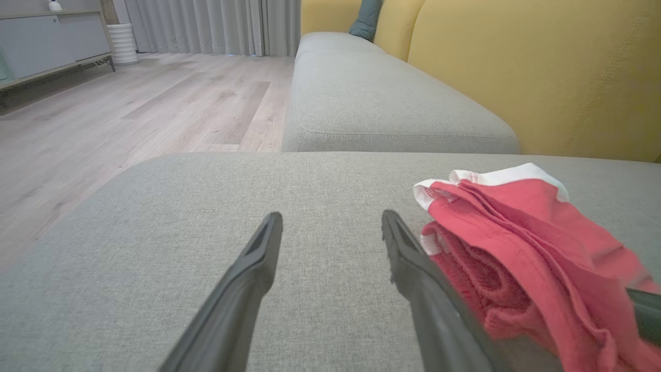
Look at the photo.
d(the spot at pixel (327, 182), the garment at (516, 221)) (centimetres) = 18.9
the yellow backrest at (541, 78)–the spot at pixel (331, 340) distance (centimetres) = 74.8
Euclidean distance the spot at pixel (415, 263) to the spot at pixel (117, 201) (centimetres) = 32.6
